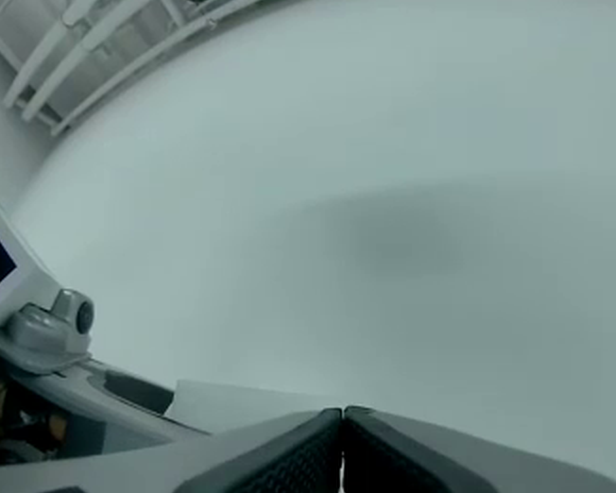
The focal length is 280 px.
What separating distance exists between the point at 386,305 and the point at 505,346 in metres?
0.09

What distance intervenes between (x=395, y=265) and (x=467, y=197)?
87mm

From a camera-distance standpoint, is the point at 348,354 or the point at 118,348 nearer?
the point at 348,354

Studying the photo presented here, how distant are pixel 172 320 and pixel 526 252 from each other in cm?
33.3

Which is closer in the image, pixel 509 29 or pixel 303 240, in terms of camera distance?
pixel 303 240

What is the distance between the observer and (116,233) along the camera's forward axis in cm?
44.3

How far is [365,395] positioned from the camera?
0.18m

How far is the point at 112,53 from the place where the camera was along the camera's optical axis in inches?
48.76

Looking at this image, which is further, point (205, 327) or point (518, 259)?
point (205, 327)

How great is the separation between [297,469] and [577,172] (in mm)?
294

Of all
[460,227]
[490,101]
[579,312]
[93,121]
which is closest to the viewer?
[579,312]

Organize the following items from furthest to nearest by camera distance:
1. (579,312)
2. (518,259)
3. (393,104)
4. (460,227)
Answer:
(393,104)
(460,227)
(518,259)
(579,312)

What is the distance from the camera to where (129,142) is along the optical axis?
2.224 ft

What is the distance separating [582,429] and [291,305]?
229 mm

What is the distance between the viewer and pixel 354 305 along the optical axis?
213 mm

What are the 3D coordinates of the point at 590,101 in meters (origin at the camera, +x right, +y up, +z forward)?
(0.307, 0.169, 0.208)

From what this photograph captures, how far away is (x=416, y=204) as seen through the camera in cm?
23.5

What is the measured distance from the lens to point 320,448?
8.3cm

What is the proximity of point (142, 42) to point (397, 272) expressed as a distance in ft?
5.59

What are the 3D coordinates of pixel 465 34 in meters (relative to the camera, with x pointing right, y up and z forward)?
(0.241, 0.345, 0.356)

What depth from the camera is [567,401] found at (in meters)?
0.12

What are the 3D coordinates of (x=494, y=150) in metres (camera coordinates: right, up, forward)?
(0.173, 0.093, 0.229)

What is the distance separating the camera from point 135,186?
504mm
